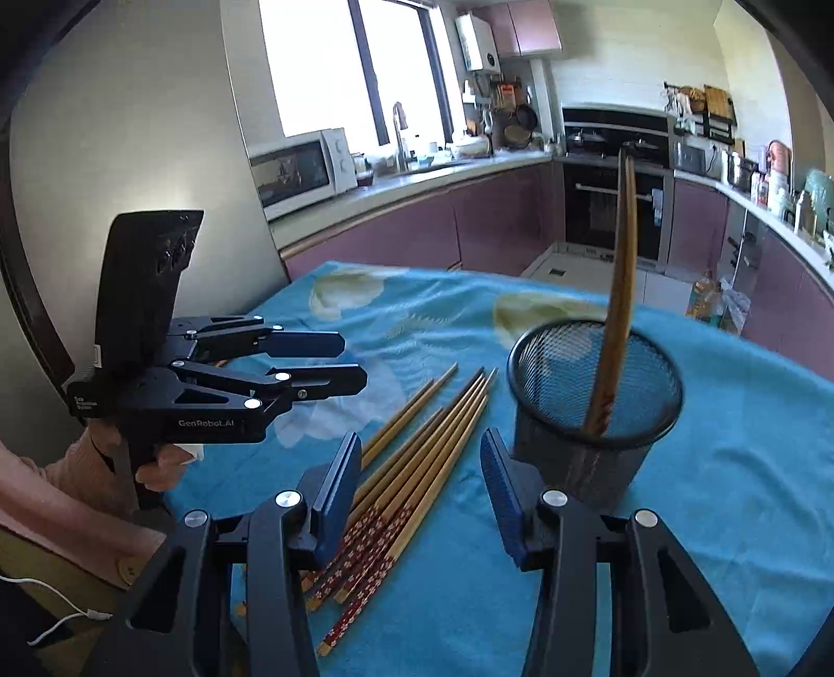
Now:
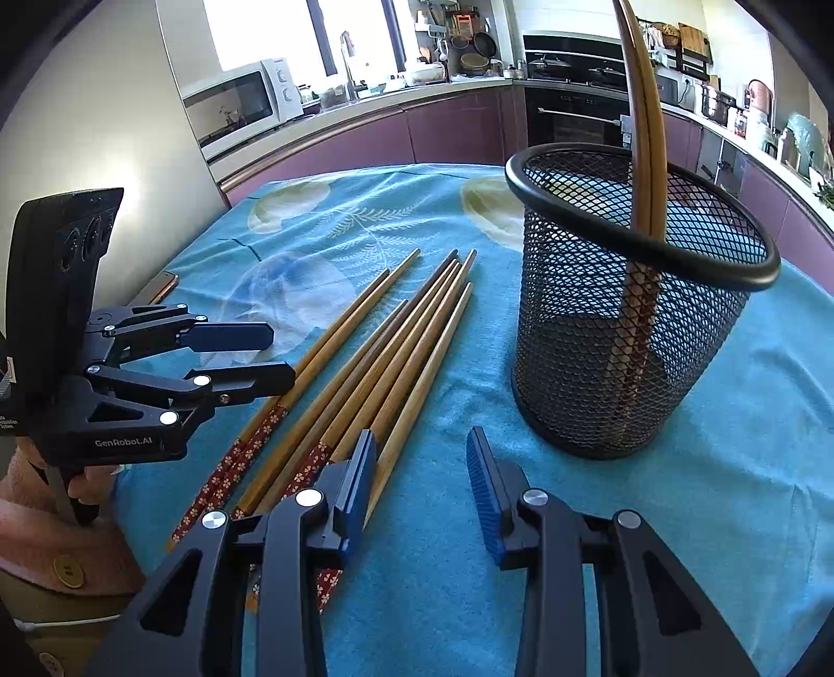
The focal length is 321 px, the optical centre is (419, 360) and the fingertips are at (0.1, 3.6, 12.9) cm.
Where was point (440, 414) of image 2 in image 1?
[456, 492]
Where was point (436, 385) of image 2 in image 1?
[455, 471]
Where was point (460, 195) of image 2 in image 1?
[492, 310]
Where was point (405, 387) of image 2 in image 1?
[434, 472]
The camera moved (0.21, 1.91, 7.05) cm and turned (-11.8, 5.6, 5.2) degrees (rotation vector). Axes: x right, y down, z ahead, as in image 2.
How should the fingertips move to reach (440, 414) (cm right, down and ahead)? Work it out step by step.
Match in image 1: (456, 492)
Lens distortion: small
With the camera's turn undone = (456, 492) rotated by (11.8, -5.6, -5.2) degrees = (431, 417)
Shift in x = 431 - 440 = -9 px, too small to triangulate
Depth by eye: about 13.9 cm
Right of the camera = (x - centre x) * depth / focal length = (440 - 419) * 13.9 / 321 = 0.9 cm
Down from the camera = (y - centre y) * depth / focal length = (414 - 360) * 13.9 / 321 = 2.3 cm
Offset = (right, down, depth) - fingertips = (0.9, 2.3, 13.9) - (0.1, 3.6, 12.9) = (0.8, -1.3, 1.0) cm
Would closing now pinch that exact spot? maybe
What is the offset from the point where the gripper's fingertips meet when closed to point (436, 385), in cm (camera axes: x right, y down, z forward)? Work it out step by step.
Match in image 1: (455, 471)
Lens distortion: too large to triangulate
Depth by eye: about 14.9 cm
Right of the camera = (x - centre x) * depth / focal length = (436 - 419) * 14.9 / 321 = 0.8 cm
Down from the camera = (y - centre y) * depth / focal length = (385 - 360) * 14.9 / 321 = 1.2 cm
Offset = (right, down, depth) - fingertips = (0.8, 1.2, 14.9) - (0.1, 3.6, 12.9) = (0.7, -2.4, 2.0) cm
Would closing now pinch that exact spot? no
